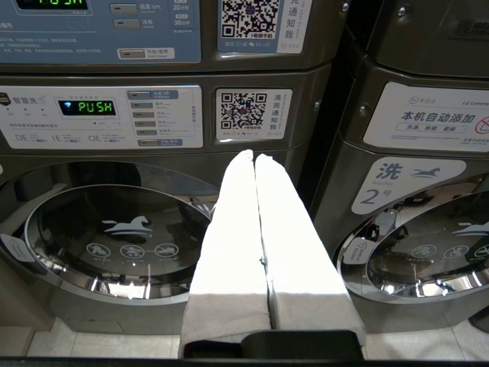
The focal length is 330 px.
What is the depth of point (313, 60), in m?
0.414
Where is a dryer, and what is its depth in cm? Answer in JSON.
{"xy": [430, 212], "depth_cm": 65.2}
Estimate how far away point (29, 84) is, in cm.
41.3
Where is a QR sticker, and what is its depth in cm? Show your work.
Pixel: (249, 16)
Endpoints: (221, 19), (277, 19)
Apparent size = 277 - 221 = 56 px
Actual size ≈ 6.3 cm
Distance from the camera = focal length * actual size / apparent size = 330 * 6.3 / 56 = 37.1 cm
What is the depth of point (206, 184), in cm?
57.5
